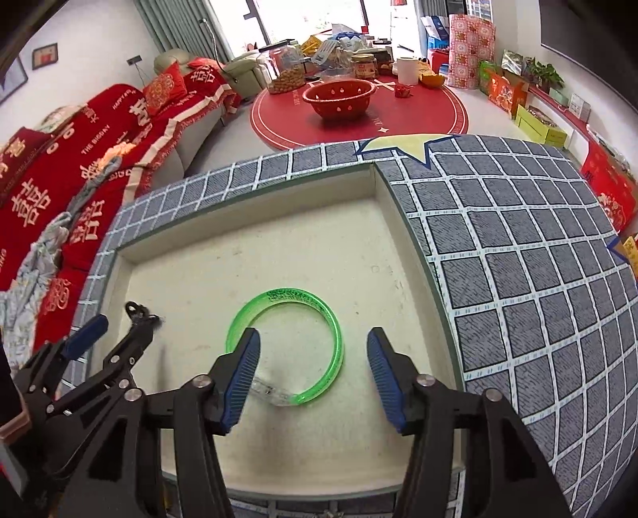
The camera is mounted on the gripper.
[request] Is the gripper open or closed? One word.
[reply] Open
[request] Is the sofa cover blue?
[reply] No, it's mostly red.
[request] What's the range from the camera to pixel (212, 341)? [cm]
[reply] 16.7
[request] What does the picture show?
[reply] A gripper is over a shallow cream tray holding a green ring on a grey checked surface, with a red-covered sofa and a red round table in the background.
[request] Tell me how far into the scene the grey checked tabletop @ (518, 259) sits, measured from the camera. [cm]
[reply] 14.2
